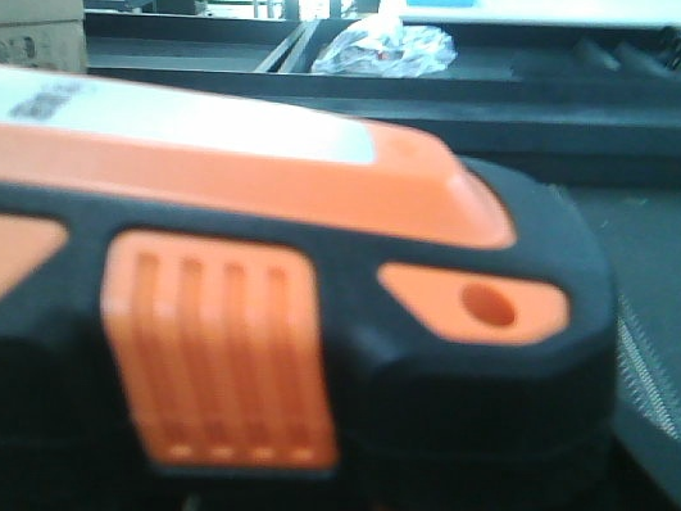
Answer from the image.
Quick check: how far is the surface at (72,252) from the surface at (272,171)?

Just about 1.0 inches.

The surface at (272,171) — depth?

About 2.9 inches from the camera.

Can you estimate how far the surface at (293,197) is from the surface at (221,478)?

Somewhere around 1.2 inches.

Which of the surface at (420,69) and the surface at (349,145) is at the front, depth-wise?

It's the surface at (349,145).

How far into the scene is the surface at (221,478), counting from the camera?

That's 2.7 inches.

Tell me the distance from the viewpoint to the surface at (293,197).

Around 2.8 inches.

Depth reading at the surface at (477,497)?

It's about 2.6 inches away.

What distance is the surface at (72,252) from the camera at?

About 2.4 inches.

